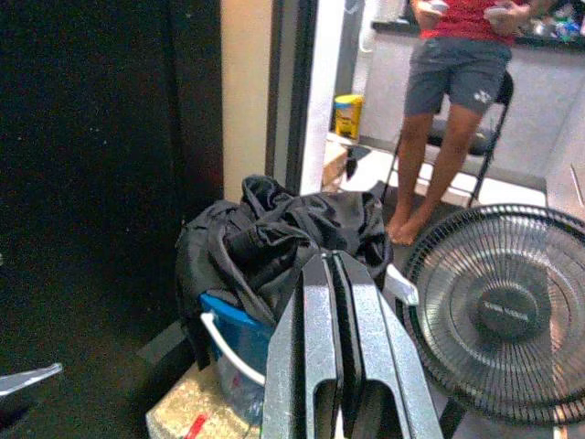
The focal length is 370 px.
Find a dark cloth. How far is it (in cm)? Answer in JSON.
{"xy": [242, 253], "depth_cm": 50.1}
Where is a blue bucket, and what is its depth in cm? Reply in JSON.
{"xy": [239, 386], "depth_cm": 57.4}
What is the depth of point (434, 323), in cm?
59.6
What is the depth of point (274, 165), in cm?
129.6
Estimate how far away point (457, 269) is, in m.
0.60
